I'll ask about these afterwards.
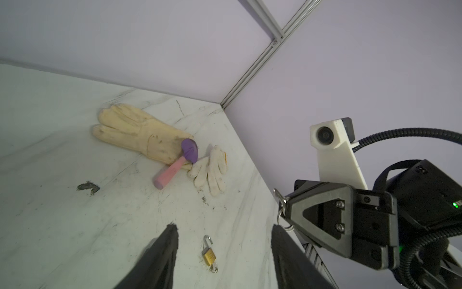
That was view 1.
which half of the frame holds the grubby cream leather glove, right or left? left
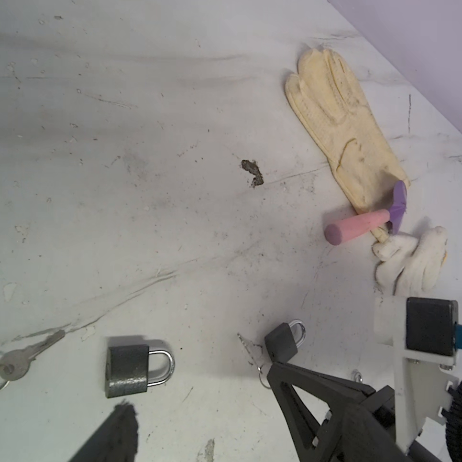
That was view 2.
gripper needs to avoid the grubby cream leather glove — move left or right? left
